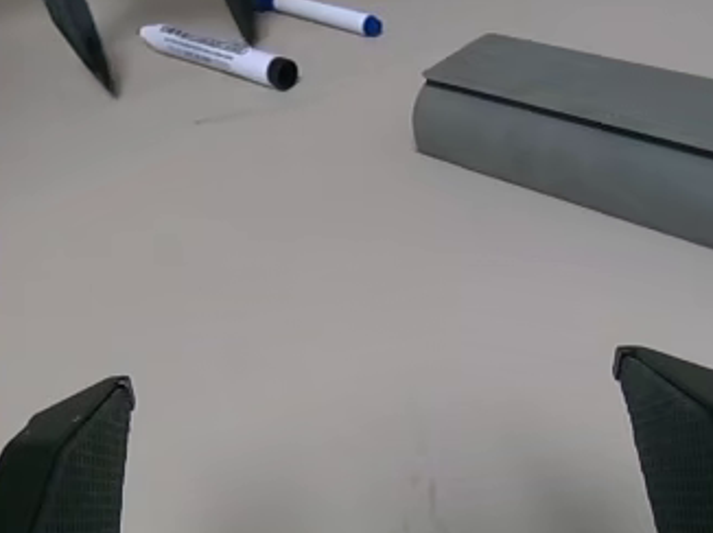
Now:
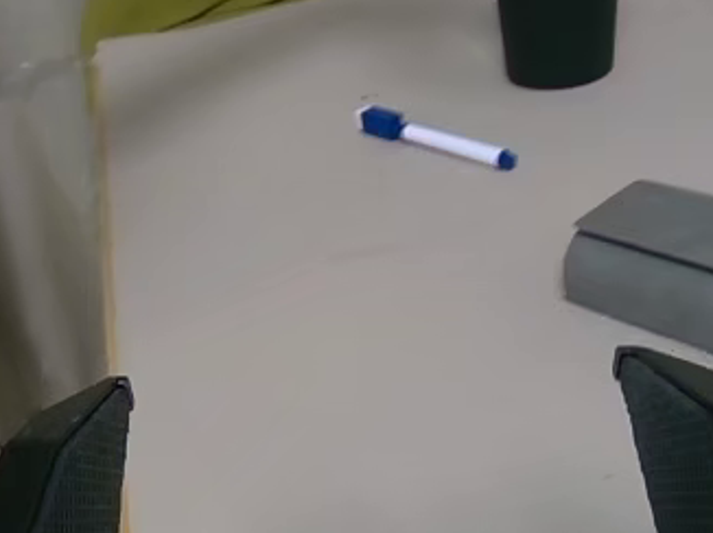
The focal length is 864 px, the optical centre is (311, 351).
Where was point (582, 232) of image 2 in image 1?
[430, 81]
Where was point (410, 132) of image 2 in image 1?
[279, 1]
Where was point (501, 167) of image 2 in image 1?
[368, 33]
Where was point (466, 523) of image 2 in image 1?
[312, 350]
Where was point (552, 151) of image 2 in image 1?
[421, 17]
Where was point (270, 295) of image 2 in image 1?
[135, 159]
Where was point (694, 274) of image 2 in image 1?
[531, 116]
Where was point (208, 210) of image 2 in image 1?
[77, 82]
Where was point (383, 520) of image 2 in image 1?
[234, 353]
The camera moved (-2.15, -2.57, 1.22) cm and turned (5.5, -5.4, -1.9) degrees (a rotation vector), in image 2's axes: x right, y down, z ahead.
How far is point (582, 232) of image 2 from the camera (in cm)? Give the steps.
Match in image 1: (430, 81)
Lens distortion: small
Corrected for the turn = (430, 81) rotated by (-5.5, 5.4, 1.9) degrees = (518, 171)
Parallax in x = 518 - 582 = -64 px
Pixels from centre = 518 - 311 = 207 px
Depth = (focal length * move right - pixels from centre * move ahead) / parallax = (864 * (-2.15) - 207 * 1.22) / (-64) = (-1857.6 - 252.54) / (-64) = -2110.14 / (-64) = 33.0 cm
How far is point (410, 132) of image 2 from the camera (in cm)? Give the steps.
Match in image 1: (279, 1)
Lens distortion: small
Corrected for the turn = (279, 1) rotated by (-5.5, 5.4, 1.9) degrees = (370, 94)
Parallax in x = 370 - 410 = -40 px
Pixels from centre = 370 - 311 = 59 px
Depth = (focal length * move right - pixels from centre * move ahead) / parallax = (864 * (-2.15) - 59 * 1.22) / (-40) = (-1857.6 - 71.98) / (-40) = -1929.58 / (-40) = 48.2 cm
